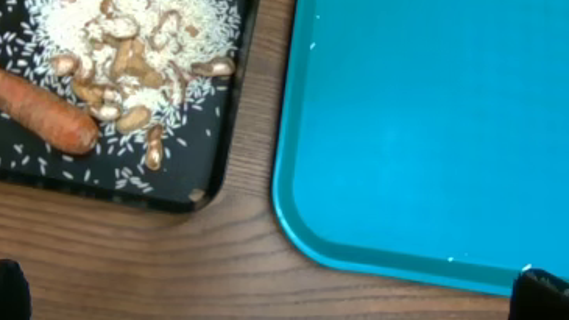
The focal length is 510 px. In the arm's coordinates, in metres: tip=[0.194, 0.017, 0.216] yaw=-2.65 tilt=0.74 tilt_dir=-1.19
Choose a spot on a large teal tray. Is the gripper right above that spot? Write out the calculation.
Large teal tray: pixel (524, 124)
Spot straight below the gripper: (232, 262)
Offset right in the picture ≈ 0.198 m
Offset up in the picture ≈ 0.092 m
Picture right, in the arm's axes = (cos(yaw), sin(yaw)) = (cos(-2.65), sin(-2.65)) = (-0.882, -0.472)
Picture up, in the arm's axes = (-sin(yaw), cos(yaw)) = (0.472, -0.882)
Move = offset right × picture right + offset up × picture up = 0.198 × (-0.882, -0.472) + 0.092 × (0.472, -0.882) = (-0.131, -0.175) m
Goal = tip + move = (0.194, 0.017) + (-0.131, -0.175) = (0.063, -0.158) m
Length of the move = √((-0.131)² + (-0.175)²) = 0.219 m
Lined up (within 0.02 m)? 0.219 ≥ 0.02, so no
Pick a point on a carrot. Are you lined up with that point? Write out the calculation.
Carrot: pixel (39, 110)
Spot straight below the gripper: (232, 262)
Offset right in the picture ≈ -0.117 m
Offset up in the picture ≈ 0.085 m
Picture right, in the arm's axes = (cos(yaw), sin(yaw)) = (cos(-2.65), sin(-2.65)) = (-0.882, -0.472)
Picture up, in the arm's axes = (-sin(yaw), cos(yaw)) = (0.472, -0.882)
Move = offset right × picture right + offset up × picture up = -0.117 × (-0.882, -0.472) + 0.085 × (0.472, -0.882) = (0.143, -0.020) m
Goal = tip + move = (0.194, 0.017) + (0.143, -0.020) = (0.337, -0.003) m
Length of the move = √(0.143² + (-0.020)²) = 0.144 m
Lined up (within 0.02 m)? 0.144 ≥ 0.02, so no
